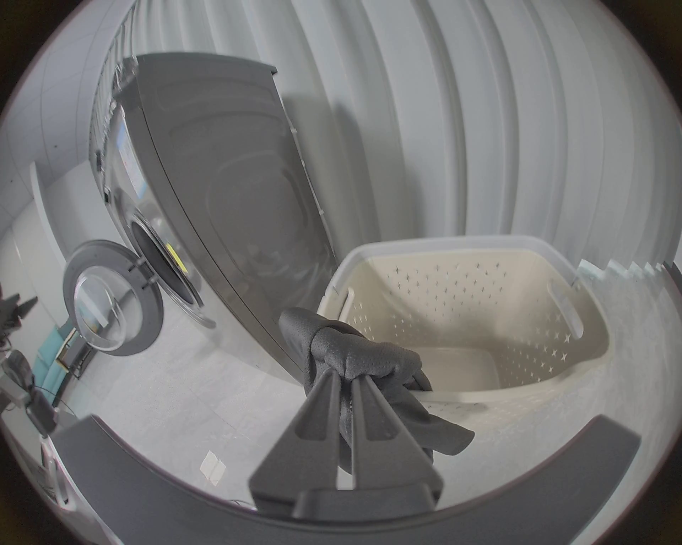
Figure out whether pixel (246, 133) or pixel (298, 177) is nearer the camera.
Should be pixel (246, 133).

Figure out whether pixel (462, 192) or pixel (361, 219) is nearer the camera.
Should be pixel (462, 192).

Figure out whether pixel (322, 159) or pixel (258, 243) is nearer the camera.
Should be pixel (258, 243).

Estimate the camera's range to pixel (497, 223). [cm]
That's 49.4 centimetres.

